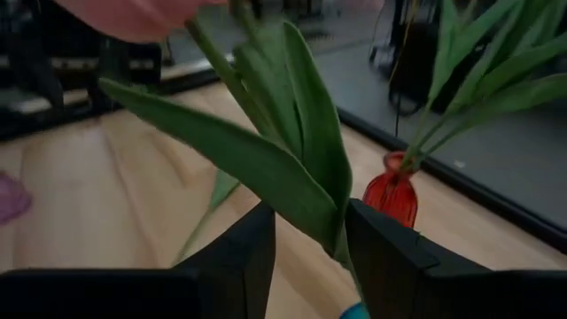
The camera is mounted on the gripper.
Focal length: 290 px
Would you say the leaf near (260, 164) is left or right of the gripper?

left

